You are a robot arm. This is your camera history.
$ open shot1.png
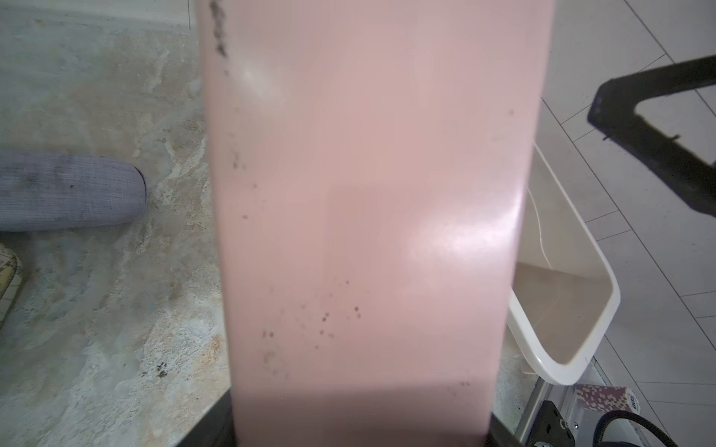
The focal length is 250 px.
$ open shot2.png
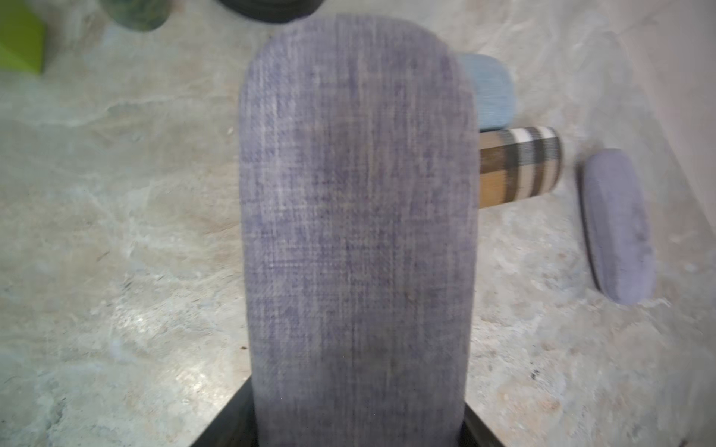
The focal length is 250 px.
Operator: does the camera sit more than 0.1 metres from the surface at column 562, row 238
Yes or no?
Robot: Yes
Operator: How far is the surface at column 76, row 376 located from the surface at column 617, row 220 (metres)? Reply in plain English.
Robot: The distance is about 0.457 metres.
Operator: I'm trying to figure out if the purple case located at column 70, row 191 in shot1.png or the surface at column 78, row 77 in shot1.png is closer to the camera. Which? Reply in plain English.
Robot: The purple case located at column 70, row 191 in shot1.png is in front.
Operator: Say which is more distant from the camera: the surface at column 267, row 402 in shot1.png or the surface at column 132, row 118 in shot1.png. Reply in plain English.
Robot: The farther one is the surface at column 132, row 118 in shot1.png.
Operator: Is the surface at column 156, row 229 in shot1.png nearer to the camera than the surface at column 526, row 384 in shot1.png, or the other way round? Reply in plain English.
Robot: The surface at column 156, row 229 in shot1.png, I think.
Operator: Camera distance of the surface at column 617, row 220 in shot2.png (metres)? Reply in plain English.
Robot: It's about 0.255 metres away.
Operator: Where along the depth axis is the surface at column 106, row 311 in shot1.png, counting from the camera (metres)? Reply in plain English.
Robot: Around 0.212 metres.
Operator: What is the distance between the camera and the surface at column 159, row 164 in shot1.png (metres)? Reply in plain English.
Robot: Its depth is about 0.273 metres.
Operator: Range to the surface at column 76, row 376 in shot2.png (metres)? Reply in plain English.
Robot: Close to 0.145 metres.
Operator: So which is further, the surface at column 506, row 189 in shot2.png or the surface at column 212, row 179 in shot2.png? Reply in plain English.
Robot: The surface at column 506, row 189 in shot2.png is the more distant one.
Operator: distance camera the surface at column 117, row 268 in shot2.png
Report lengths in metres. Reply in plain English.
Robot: 0.152 metres from the camera.
